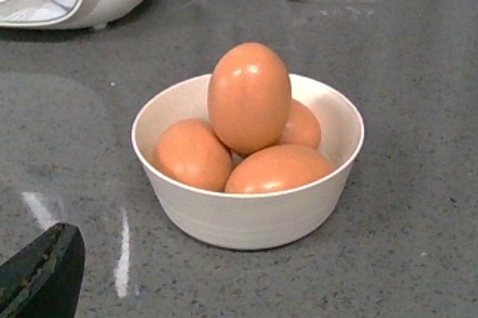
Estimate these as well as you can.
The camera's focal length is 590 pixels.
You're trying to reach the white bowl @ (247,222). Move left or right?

Left.

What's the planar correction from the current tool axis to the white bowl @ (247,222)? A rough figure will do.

Left 1 inch, down 4 inches.

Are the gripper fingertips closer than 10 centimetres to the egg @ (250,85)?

Nope.

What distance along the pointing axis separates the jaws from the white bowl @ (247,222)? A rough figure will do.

5 inches.

